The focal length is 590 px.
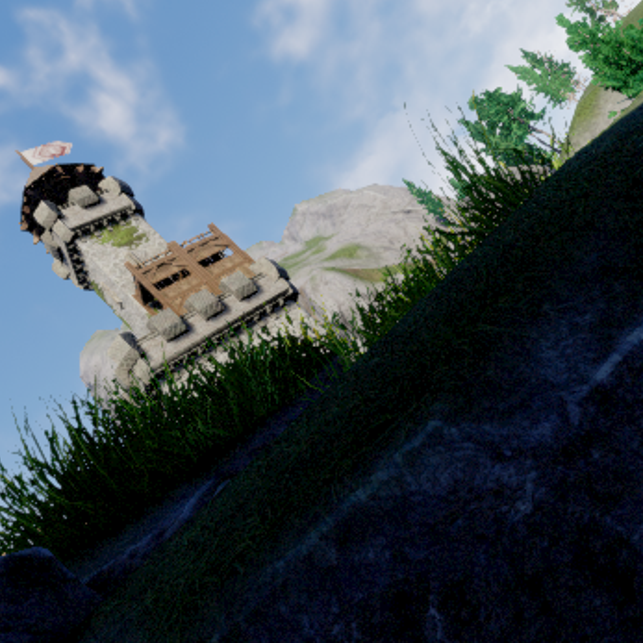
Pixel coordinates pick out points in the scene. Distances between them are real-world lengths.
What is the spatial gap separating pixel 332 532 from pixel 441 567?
28cm

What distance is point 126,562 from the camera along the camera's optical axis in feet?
10.2

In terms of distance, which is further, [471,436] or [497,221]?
[497,221]

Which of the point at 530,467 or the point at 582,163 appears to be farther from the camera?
the point at 582,163

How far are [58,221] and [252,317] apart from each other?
57.9 feet

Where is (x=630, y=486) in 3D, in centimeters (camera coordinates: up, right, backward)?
(-33, 62, -110)

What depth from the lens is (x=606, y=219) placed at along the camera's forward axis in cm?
175

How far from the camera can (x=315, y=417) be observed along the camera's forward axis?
7.79 ft

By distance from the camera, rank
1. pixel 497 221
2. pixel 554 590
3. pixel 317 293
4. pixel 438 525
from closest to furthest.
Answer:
pixel 554 590 < pixel 438 525 < pixel 497 221 < pixel 317 293

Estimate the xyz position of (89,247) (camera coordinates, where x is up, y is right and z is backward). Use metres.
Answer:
(5.07, -15.89, -44.10)

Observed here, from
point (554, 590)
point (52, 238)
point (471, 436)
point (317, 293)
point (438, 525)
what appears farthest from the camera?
point (317, 293)

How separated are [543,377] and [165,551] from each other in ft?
5.80

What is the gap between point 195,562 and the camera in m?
1.87

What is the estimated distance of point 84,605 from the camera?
273cm

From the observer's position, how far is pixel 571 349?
1.38 meters

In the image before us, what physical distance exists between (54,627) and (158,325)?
33.5 meters

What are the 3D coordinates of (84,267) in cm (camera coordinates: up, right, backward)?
(381, -1702, -4608)

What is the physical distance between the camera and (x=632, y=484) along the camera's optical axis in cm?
110

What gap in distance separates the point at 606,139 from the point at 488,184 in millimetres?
897

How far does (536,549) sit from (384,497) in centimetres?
35

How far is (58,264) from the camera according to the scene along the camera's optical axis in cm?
4911

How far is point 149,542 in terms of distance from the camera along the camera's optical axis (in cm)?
313

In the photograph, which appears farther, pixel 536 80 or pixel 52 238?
pixel 536 80
